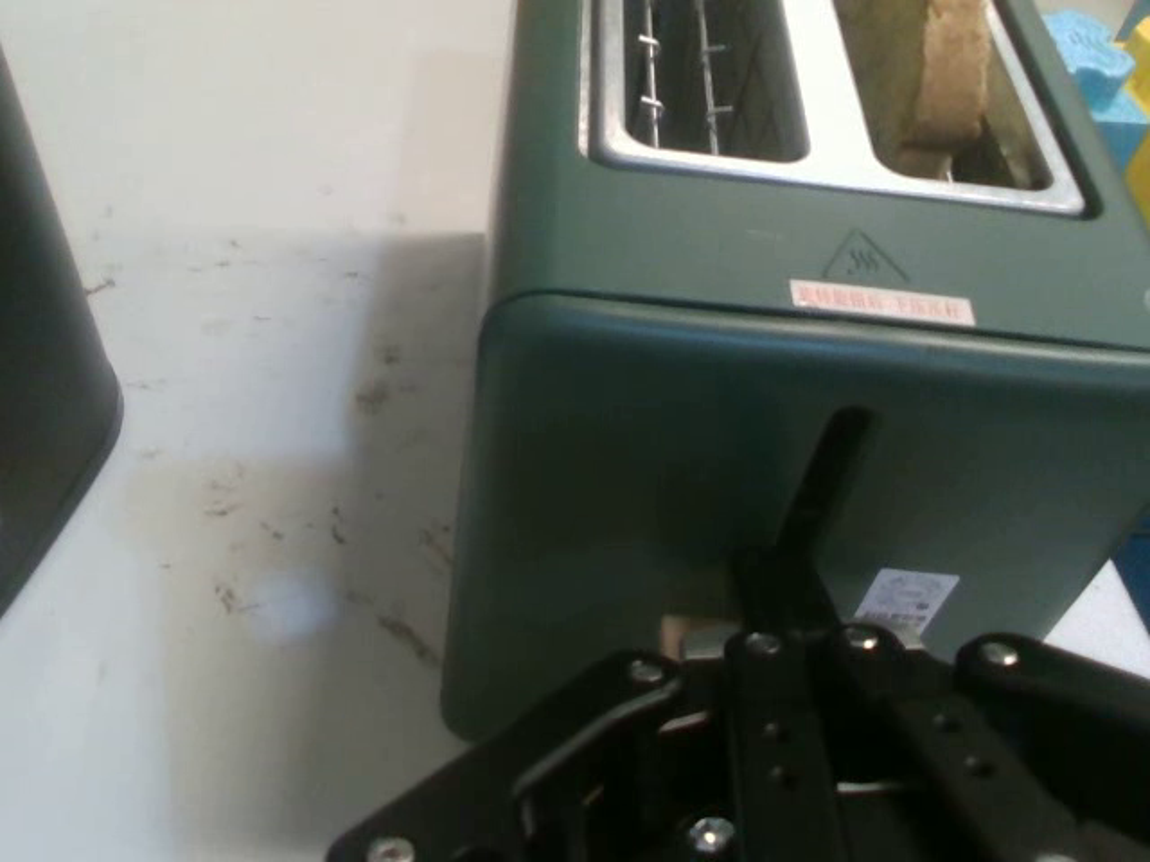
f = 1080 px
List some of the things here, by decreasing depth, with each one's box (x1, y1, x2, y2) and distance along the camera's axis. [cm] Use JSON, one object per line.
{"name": "blue object", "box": [1044, 11, 1150, 171], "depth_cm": 100.4}
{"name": "black object", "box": [0, 57, 122, 612], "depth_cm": 29.5}
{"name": "green toaster", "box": [442, 0, 1150, 736], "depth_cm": 17.6}

